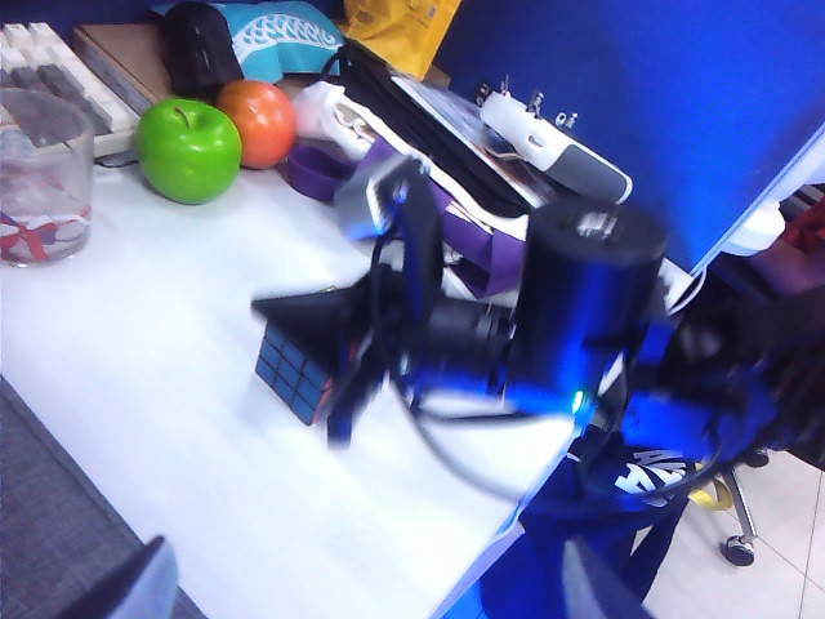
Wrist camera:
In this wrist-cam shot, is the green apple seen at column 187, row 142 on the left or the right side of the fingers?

Left!

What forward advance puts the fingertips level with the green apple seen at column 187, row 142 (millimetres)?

Approximately 391 mm.

